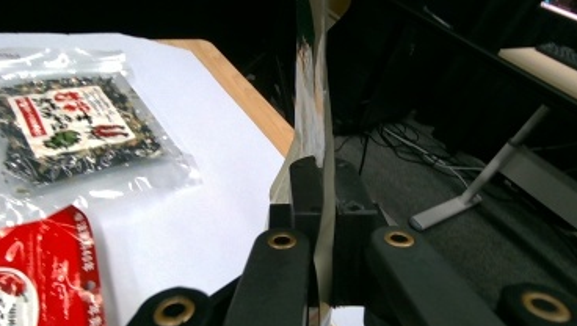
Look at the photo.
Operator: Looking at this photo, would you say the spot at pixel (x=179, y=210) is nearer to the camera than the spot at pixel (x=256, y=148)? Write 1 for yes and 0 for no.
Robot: 1
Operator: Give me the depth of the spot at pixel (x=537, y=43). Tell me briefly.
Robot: Roughly 156.4 cm from the viewpoint.
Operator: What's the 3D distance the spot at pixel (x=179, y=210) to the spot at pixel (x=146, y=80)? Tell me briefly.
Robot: Around 25.6 cm, point to point.
